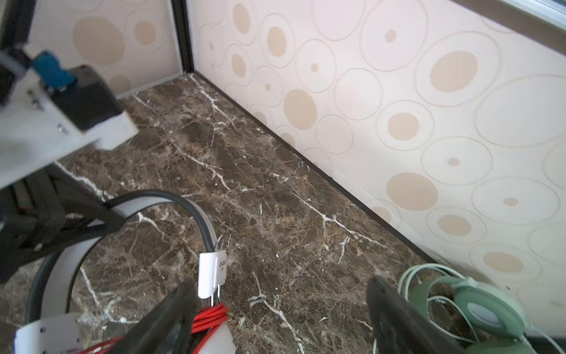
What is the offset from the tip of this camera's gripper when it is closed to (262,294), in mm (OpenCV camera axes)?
(-37, 160, 276)

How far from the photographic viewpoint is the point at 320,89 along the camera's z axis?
0.469 meters

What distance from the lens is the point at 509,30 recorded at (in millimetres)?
261

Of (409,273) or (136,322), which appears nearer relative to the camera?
(136,322)

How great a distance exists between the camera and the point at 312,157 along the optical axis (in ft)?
1.958

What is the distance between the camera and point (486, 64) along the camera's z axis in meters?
0.289

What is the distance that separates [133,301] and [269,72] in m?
0.535

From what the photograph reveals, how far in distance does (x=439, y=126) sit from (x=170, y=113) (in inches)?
24.75

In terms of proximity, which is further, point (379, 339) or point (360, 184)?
point (360, 184)

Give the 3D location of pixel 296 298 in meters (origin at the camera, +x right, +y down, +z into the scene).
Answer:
(0.027, 0.223, 0.380)

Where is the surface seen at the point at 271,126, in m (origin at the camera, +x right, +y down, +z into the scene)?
(-0.035, -0.140, 0.632)

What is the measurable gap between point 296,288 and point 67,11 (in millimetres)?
715

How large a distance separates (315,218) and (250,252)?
173 mm

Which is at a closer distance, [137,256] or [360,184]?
[137,256]

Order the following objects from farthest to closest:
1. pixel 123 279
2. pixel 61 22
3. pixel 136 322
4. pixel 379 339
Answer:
pixel 61 22, pixel 123 279, pixel 136 322, pixel 379 339

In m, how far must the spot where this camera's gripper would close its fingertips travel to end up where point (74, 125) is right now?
0.163

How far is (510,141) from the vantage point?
1.041 ft

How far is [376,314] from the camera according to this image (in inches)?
3.41

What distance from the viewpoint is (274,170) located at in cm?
52.8

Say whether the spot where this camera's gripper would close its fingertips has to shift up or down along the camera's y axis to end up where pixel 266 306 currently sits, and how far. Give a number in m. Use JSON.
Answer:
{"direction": "down", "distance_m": 0.175}

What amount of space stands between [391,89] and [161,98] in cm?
59.0

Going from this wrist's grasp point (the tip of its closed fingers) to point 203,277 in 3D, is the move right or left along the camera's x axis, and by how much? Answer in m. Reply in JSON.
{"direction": "left", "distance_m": 0.068}

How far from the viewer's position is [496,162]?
0.343m

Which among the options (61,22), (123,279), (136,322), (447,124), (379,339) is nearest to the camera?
(379,339)

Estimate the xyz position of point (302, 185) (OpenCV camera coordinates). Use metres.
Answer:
(0.054, 0.028, 0.525)

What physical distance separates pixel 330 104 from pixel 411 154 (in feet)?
0.673

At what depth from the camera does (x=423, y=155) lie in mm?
411
